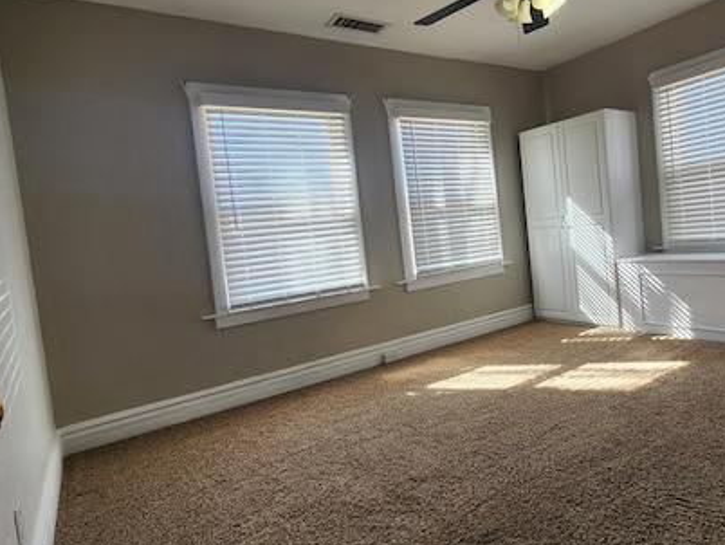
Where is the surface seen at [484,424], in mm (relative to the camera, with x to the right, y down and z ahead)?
(682, 829, 2707)

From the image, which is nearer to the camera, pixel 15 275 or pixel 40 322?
pixel 15 275

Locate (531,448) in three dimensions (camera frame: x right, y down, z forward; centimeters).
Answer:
(82, 84, 235)

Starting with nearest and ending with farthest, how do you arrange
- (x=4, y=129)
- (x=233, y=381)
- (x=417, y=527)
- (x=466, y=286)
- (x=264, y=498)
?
(x=417, y=527) < (x=264, y=498) < (x=4, y=129) < (x=233, y=381) < (x=466, y=286)

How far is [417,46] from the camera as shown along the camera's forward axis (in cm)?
422

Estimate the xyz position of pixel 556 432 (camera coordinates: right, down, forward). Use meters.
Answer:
(1.00, 0.81, 2.47)

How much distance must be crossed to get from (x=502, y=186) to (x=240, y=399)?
3.05m

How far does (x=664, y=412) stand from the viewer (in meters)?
2.48

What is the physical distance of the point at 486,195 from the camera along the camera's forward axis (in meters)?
4.76

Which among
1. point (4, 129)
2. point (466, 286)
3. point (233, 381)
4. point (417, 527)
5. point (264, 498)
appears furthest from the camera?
point (466, 286)

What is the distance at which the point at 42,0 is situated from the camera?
3163 mm

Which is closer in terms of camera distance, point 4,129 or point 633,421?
point 633,421

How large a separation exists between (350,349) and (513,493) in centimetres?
223

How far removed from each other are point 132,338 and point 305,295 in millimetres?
1129

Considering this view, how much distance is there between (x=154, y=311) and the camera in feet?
11.3

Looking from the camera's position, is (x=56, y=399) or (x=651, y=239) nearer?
(x=56, y=399)

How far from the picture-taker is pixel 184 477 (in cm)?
271

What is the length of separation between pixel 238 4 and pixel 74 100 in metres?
1.14

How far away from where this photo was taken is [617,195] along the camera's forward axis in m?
4.10

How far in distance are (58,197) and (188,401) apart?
145 centimetres

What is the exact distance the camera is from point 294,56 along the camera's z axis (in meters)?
3.86

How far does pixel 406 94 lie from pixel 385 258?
4.76ft

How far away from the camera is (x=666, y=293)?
3790 mm
